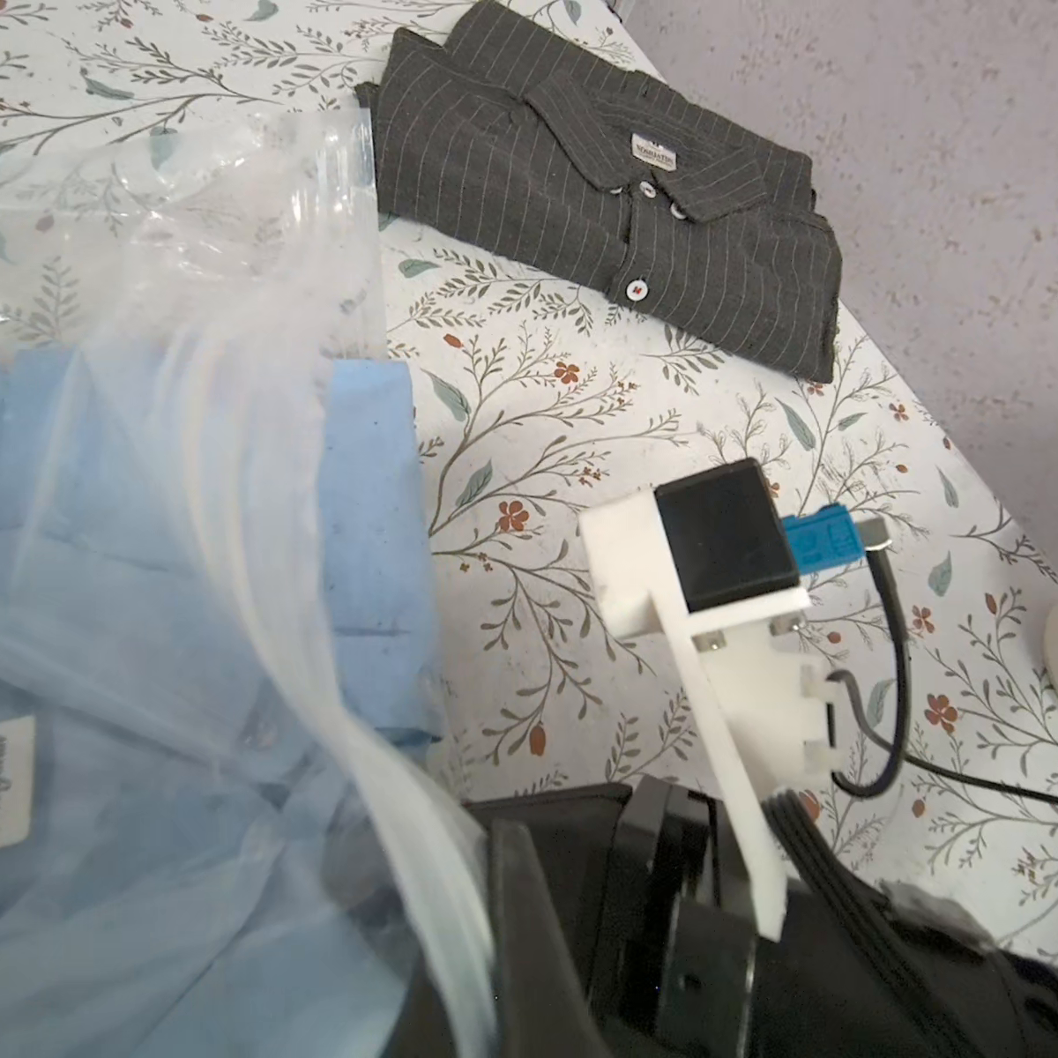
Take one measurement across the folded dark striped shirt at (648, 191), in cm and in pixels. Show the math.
Real size: about 30.6 cm
Edges: (380, 83), (842, 269)
Size in the image = sqrt((842 - 380)^2 + (269 - 83)^2) = 498 px
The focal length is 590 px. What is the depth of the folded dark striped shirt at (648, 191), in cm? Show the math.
Distance = focal length * real size / size in the image = 590 * 30.6 / 498 = 36.3 cm
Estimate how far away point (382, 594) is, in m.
0.214
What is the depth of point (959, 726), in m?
0.304
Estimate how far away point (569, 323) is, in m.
0.336
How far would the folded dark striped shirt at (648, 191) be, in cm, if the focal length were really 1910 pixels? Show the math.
Distance = focal length * real size / size in the image = 1910 * 30.6 / 498 = 117.4 cm
